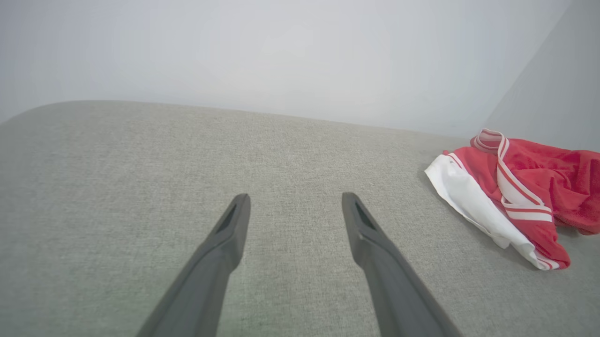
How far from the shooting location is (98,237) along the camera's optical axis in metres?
0.170

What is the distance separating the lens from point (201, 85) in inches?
19.17

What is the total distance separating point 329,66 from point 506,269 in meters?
0.465

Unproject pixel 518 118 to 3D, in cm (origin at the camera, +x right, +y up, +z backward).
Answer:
(74.7, 20.6, -74.5)

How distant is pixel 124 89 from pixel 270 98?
1.004 ft

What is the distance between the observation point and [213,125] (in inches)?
12.37

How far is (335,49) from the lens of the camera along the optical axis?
0.480 metres

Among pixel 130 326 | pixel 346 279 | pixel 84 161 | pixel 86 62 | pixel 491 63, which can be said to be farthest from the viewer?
pixel 491 63

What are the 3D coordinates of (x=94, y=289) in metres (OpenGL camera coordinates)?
(-0.135, -0.073, -0.144)

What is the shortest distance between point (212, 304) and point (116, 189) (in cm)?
20.1

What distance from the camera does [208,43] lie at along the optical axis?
0.437m

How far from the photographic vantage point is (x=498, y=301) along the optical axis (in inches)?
7.44

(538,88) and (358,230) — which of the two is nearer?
(358,230)

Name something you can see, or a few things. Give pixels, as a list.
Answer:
- garment (563, 178)

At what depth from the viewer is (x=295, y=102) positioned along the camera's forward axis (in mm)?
546

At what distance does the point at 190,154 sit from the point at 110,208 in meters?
0.092

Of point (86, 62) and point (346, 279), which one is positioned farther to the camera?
point (86, 62)

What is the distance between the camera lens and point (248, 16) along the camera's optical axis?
418 mm
